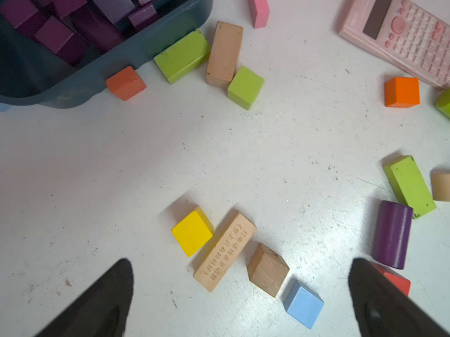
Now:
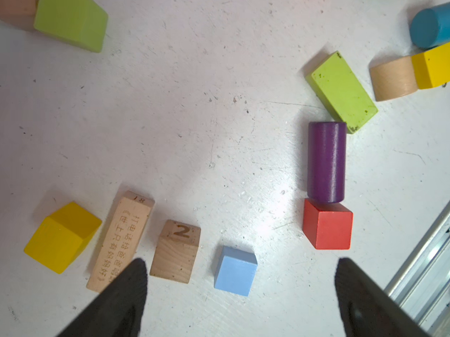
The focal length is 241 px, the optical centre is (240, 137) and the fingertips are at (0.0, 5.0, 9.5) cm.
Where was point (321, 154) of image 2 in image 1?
[390, 228]
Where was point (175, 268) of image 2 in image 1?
[269, 281]
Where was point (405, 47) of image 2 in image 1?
out of view
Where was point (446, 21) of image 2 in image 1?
out of view
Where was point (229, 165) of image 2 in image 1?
[315, 214]
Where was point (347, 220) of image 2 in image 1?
[405, 287]
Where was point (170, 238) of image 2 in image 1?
[271, 256]
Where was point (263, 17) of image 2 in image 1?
[360, 118]
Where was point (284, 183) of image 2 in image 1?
[353, 243]
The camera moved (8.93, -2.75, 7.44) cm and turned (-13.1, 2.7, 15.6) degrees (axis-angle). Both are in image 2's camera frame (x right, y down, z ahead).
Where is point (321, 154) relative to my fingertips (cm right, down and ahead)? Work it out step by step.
Match in image 1: (390, 228)
Lens distortion: small
Corrected for the turn = (390, 228) rotated by (13.1, -2.7, -15.6) degrees = (380, 130)
Parallax in x = 380 - 321 = 59 px
Pixels from centre = 380 - 240 = 140 px
Depth = (focal length * move right - pixels from centre * move ahead) / parallax = (241 * 8.93 - 140 * 7.44) / 59 = (2152.13 - 1041.6) / 59 = 1110.53 / 59 = 18.8 cm
Right of the camera = (x - centre x) * depth / focal length = (321 - 240) * 18.8 / 241 = 6.3 cm
Down from the camera = (y - centre y) * depth / focal length = (154 - 137) * 18.8 / 241 = 1.3 cm
Offset = (right, down, depth) - fingertips = (6.3, 1.3, 18.8) - (0.0, 5.0, 9.5) = (6.3, -3.7, 9.3) cm
Would closing now pinch that exact spot? no
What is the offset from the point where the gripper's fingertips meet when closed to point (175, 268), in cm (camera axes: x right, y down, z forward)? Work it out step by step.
Match in image 1: (269, 281)
Lens distortion: small
Corrected for the turn = (269, 281) rotated by (13.1, -2.7, -15.6) degrees = (282, 204)
Parallax in x = 282 - 175 = 107 px
Pixels from centre = 282 - 240 = 42 px
Depth = (focal length * move right - pixels from centre * move ahead) / parallax = (241 * 8.93 - 42 * 7.44) / 107 = (2152.13 - 312.48) / 107 = 1839.65 / 107 = 17.2 cm
Right of the camera: about -4.6 cm
Down from the camera: about 8.7 cm
Offset = (right, down, depth) - fingertips = (-4.6, 8.7, 17.2) - (0.0, 5.0, 9.5) = (-4.6, 3.7, 7.7) cm
Would closing now pinch that exact spot? no
